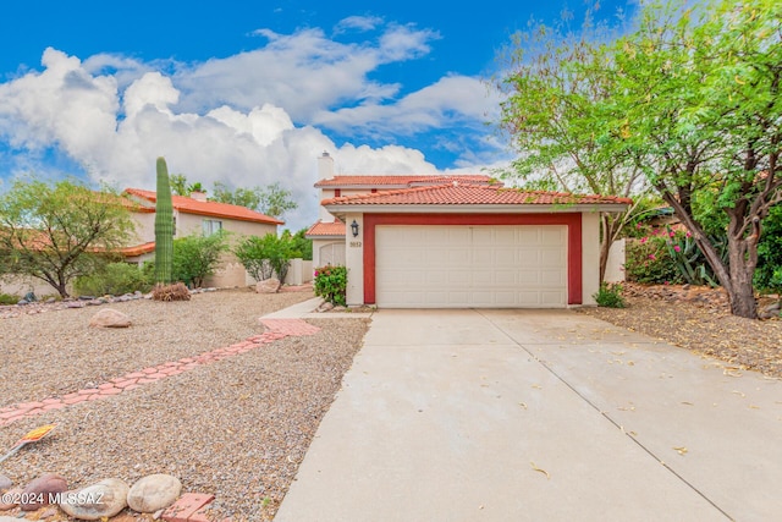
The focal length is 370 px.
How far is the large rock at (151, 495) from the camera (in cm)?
210.0
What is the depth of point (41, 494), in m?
2.115
